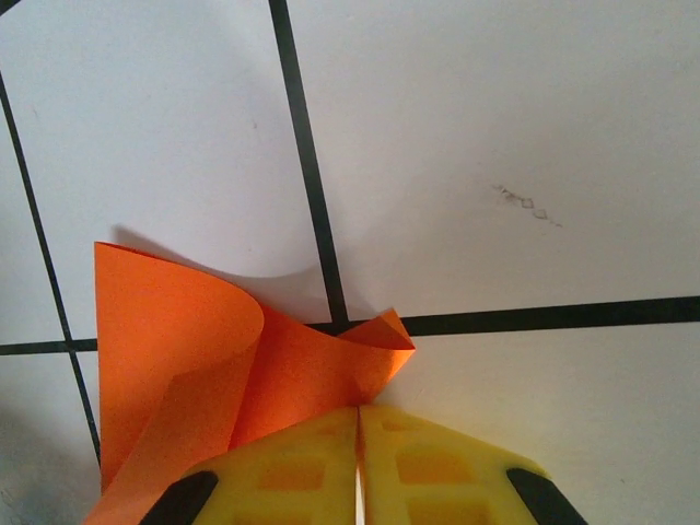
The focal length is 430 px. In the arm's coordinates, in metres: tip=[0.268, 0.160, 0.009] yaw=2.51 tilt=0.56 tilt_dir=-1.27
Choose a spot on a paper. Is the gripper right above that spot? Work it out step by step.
Paper: at (220, 373)
Going straight down, the gripper lands at: (360, 424)
Error right in the image ≈ -0.034 m
Error up in the image ≈ 0.009 m
Image right, in the arm's axes = (cos(yaw), sin(yaw)) = (cos(2.51), sin(2.51)) = (-0.807, 0.590)
Image up, in the arm's axes = (-sin(yaw), cos(yaw)) = (-0.590, -0.807)
Move = error right · image right + error up · image up = -0.034 · (-0.807, 0.590) + 0.009 · (-0.590, -0.807) = (0.022, -0.027) m
New position = tip + move = (0.268, 0.160) + (0.022, -0.027) = (0.290, 0.133) m
Length of the move = √(0.022² + (-0.027)²) = 0.035 m
Lined up (within 0.02 m)? 0.035 ≥ 0.02, so no
